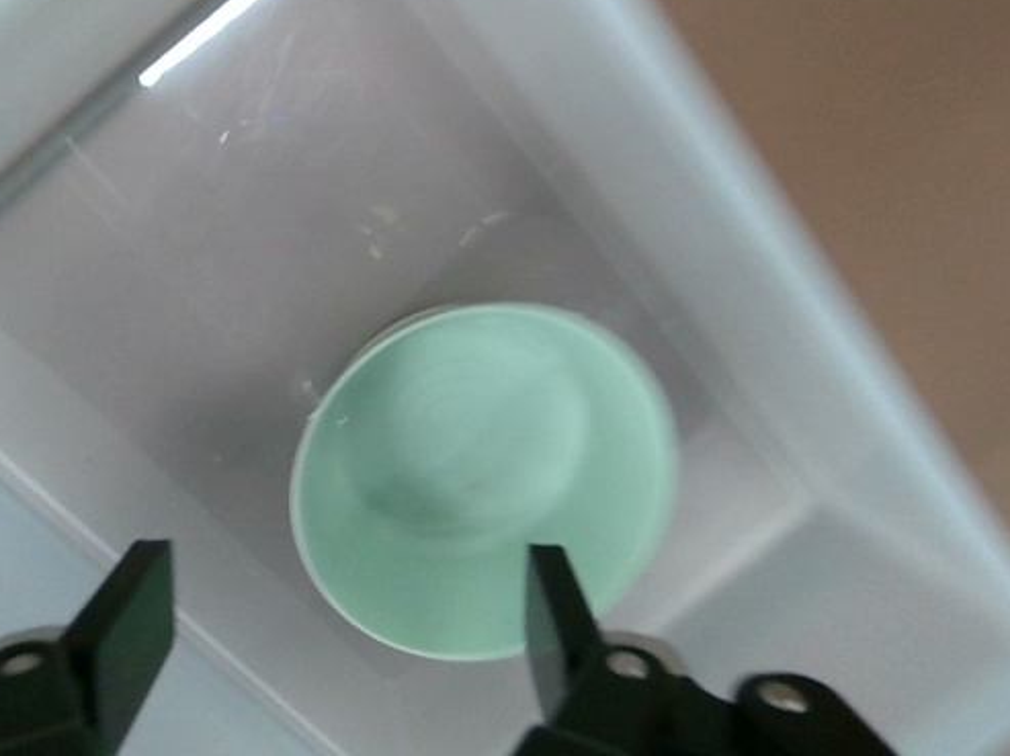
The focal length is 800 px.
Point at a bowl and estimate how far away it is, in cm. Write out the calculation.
Pixel: (484, 472)
Edges: (484, 304), (484, 660)
Apparent size = 660 - 304 = 356 px
Real size ≈ 11.6 cm
Depth = focal length · real size / apparent size = 800 · 11.6 / 356 = 26.1 cm
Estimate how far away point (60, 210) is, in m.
0.249
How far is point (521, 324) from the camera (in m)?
0.268
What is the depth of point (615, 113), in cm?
20.7
